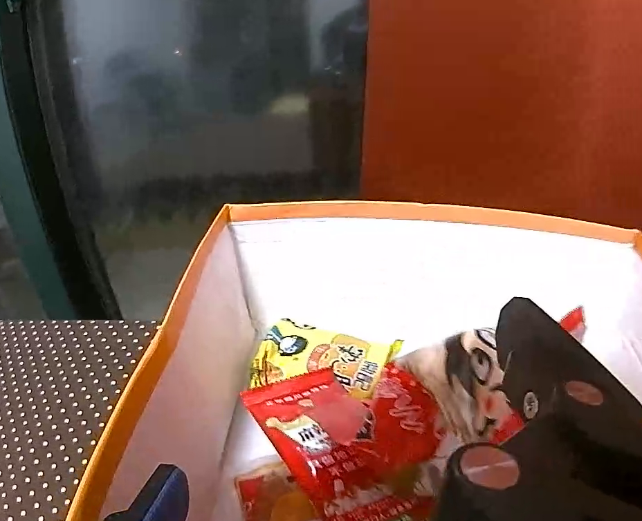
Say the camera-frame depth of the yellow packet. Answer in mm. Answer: 277
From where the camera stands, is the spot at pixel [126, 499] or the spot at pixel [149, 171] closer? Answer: spot at pixel [126, 499]
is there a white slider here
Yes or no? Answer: No
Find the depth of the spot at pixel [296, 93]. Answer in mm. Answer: 472
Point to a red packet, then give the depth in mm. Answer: [358, 451], 190 mm
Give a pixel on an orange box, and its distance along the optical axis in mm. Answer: [199, 264], 235 mm
